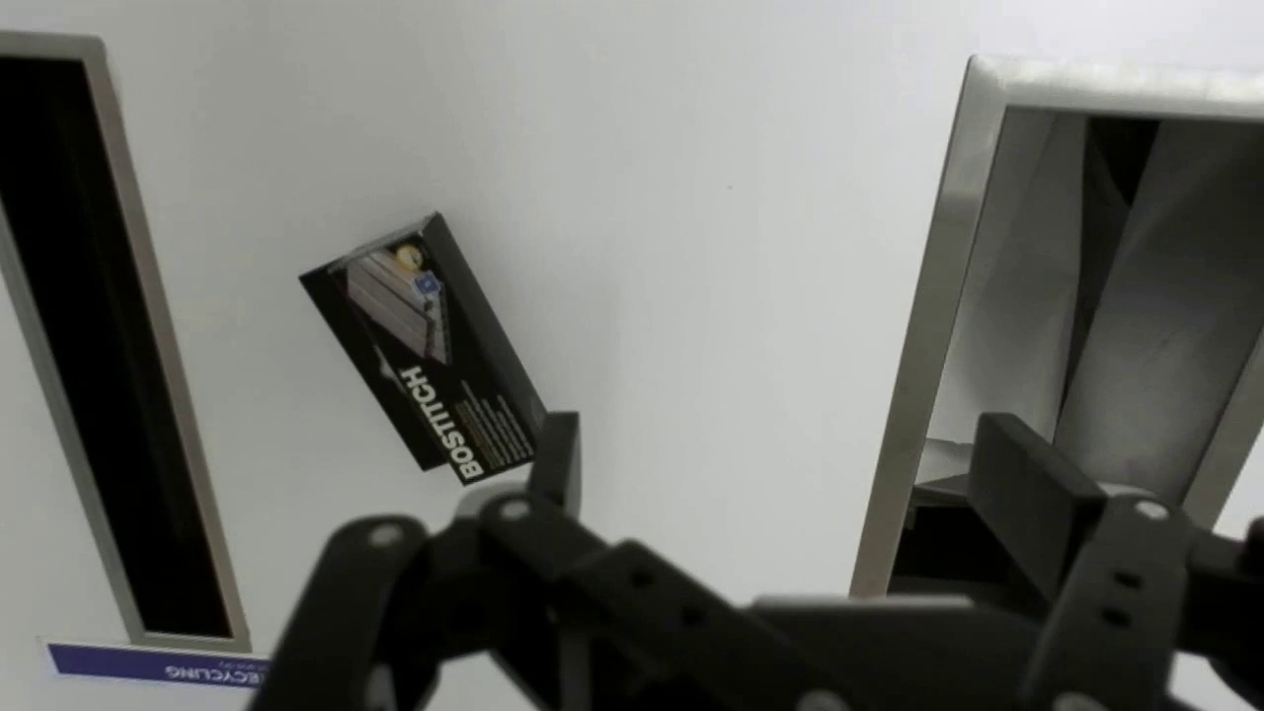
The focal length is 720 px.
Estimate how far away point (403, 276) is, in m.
0.28
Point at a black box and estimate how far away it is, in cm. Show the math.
Position in the image: (397, 294)
Edge pixels: (368, 244), (493, 474)
Size in pixels = √((493 − 368)² + (474 − 244)²) = 262 px
Actual size ≈ 11.1 cm
Distance = focal length × actual size ÷ size in pixels = 720 × 11.1 ÷ 262 = 30.5 cm
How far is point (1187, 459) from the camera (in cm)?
34.2
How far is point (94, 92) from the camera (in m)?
0.29
